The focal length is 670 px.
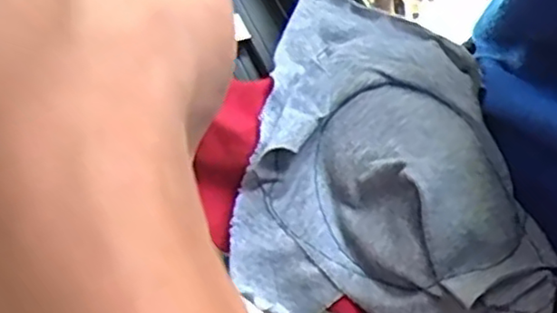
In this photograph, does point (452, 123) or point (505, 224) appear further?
point (452, 123)

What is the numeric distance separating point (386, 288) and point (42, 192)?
0.168 metres

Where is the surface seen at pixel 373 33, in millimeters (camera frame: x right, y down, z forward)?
(41, -54, 292)

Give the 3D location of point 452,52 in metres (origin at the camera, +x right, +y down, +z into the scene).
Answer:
(0.075, -0.045, 0.287)

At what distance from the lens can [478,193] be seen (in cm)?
23.8

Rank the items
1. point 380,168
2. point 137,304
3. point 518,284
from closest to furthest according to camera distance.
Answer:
point 137,304 → point 518,284 → point 380,168

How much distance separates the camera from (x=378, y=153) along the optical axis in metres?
0.254

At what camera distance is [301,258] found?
25.3 cm

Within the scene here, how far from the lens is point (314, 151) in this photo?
0.273 m

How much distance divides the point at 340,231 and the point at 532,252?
0.071 metres

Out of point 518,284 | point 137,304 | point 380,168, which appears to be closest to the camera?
point 137,304

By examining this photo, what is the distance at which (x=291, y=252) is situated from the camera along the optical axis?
255 millimetres

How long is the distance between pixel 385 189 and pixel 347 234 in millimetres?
24

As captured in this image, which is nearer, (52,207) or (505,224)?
(52,207)

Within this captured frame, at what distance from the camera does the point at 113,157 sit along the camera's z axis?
97 millimetres

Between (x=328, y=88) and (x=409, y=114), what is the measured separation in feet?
0.113

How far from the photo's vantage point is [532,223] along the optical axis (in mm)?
238

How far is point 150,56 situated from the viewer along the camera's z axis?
0.364 feet

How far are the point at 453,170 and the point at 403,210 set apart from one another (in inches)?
0.91

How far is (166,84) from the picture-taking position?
11.1 centimetres

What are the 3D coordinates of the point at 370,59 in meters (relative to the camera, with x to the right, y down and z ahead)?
(0.038, -0.040, 0.276)

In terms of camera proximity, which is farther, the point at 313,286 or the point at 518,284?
the point at 313,286

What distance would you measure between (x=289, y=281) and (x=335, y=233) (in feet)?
0.083
